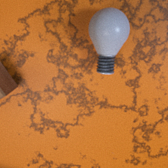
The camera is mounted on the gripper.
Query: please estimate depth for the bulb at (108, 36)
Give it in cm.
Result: Somewhere near 14 cm.
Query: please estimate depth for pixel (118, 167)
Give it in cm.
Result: Somewhere near 21 cm.
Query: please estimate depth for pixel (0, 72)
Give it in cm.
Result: Somewhere near 17 cm.
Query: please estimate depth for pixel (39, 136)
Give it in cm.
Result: Somewhere near 20 cm.
